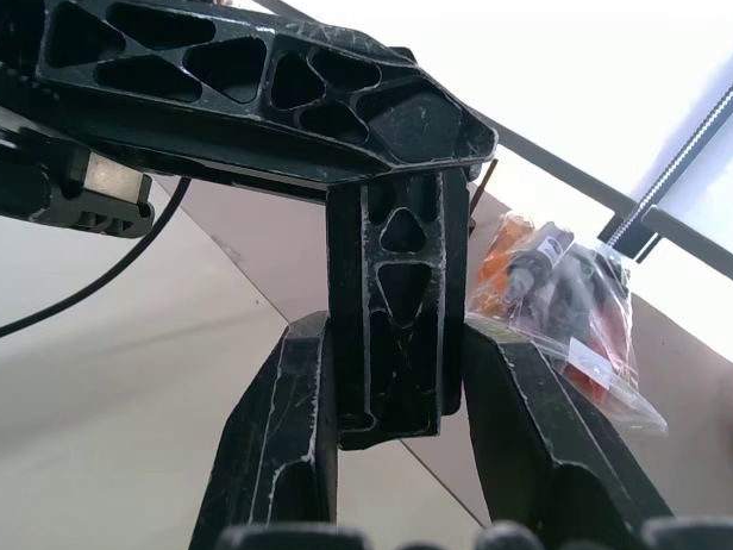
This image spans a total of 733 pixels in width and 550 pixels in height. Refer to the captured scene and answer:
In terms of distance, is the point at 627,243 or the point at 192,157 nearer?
the point at 192,157

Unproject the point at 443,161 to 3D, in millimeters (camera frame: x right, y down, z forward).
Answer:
(13, -20, 80)

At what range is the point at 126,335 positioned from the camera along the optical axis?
12.58 inches

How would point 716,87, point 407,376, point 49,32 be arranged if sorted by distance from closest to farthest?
point 49,32
point 407,376
point 716,87

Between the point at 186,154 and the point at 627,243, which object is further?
the point at 627,243

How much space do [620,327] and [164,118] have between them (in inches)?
18.93

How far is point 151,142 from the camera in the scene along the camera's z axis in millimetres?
74

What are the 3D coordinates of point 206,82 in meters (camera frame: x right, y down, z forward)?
(-0.026, -0.031, 0.074)

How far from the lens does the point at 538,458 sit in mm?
61

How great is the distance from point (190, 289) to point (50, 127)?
12.29 inches

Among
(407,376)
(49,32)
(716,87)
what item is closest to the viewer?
(49,32)

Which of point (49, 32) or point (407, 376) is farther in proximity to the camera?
point (407, 376)

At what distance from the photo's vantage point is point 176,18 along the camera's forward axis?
7.2 centimetres

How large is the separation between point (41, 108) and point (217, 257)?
13.79 inches

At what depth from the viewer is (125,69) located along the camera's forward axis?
0.232 ft

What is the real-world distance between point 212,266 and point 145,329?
89 mm

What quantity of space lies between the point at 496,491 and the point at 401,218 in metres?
0.048

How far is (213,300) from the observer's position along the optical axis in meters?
0.370

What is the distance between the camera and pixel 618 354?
42.2 centimetres

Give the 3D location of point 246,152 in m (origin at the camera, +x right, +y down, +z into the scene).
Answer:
(-0.020, -0.020, 0.078)

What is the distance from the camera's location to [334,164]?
78 millimetres

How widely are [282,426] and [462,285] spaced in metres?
0.044

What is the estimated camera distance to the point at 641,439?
1.300ft
